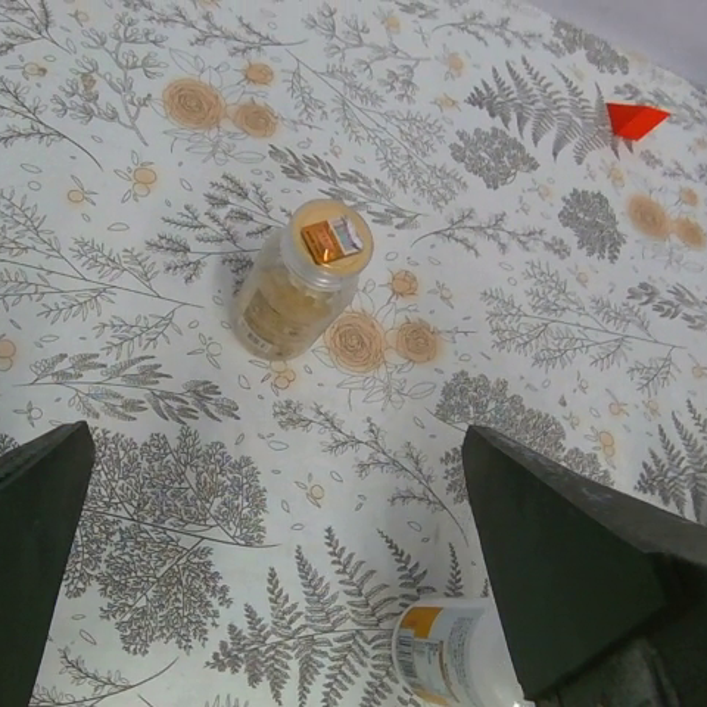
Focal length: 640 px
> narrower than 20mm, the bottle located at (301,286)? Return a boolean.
False
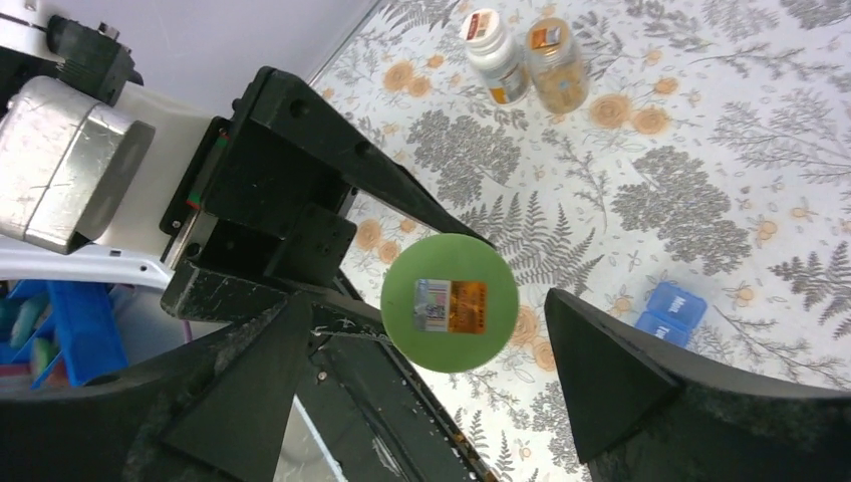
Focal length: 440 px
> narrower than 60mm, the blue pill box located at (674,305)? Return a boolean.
True
